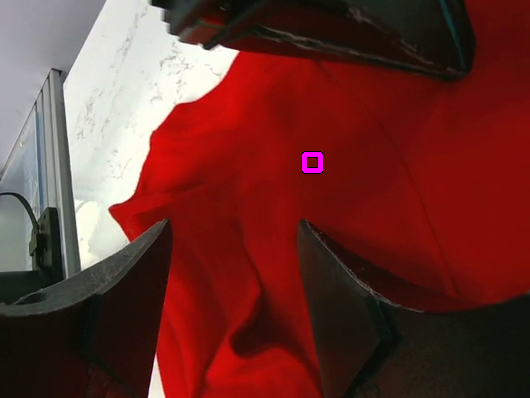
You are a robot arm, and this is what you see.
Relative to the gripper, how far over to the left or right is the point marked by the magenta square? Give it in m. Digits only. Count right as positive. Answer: 0.035
